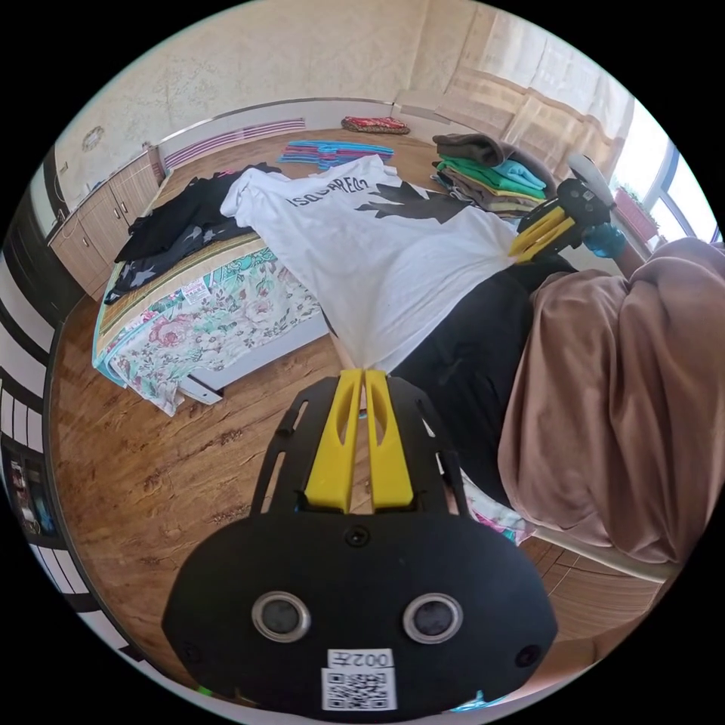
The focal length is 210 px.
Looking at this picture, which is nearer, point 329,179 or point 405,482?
point 405,482

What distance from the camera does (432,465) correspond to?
6.9cm

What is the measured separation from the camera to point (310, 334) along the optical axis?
727mm

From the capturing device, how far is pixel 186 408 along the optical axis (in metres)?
0.693

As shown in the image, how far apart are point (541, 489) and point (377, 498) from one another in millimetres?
189

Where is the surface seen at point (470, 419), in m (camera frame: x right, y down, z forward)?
(0.101, 0.050, 0.189)

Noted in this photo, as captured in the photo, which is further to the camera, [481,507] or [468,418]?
[481,507]

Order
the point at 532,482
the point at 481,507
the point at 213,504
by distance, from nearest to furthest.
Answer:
the point at 532,482, the point at 481,507, the point at 213,504

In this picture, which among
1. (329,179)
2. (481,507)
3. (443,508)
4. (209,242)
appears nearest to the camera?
(443,508)

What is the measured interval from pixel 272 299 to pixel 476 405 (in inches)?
18.02

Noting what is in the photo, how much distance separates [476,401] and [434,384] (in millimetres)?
45

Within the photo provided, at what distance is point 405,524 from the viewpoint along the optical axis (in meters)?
0.048

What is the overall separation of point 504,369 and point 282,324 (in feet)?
1.699

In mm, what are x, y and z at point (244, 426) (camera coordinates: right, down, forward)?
(-456, 218, 703)

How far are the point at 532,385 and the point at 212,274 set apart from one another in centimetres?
50.5

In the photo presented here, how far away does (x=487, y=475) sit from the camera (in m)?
0.194

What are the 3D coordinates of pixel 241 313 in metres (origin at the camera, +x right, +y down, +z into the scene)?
(-0.286, -0.123, 0.429)

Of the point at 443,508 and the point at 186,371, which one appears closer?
the point at 443,508

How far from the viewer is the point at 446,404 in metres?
0.203

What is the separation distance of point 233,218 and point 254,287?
0.635 feet

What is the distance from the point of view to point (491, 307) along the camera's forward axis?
7.84 inches

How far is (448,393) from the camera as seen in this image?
200 mm

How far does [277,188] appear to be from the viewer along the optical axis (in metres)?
0.354
